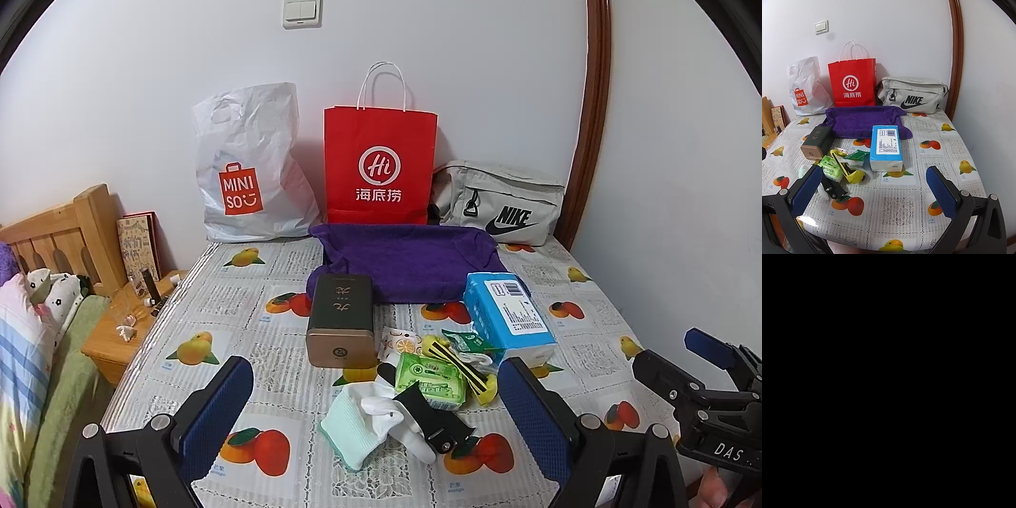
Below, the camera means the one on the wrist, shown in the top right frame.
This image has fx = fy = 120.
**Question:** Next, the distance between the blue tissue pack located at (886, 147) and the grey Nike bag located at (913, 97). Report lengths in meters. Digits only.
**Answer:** 0.35

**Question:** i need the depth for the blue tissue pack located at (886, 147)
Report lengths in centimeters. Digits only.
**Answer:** 35

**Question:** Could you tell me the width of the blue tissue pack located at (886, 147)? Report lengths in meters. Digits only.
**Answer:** 0.09

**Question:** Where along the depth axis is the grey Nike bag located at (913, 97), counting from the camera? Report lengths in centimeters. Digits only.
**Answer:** 57

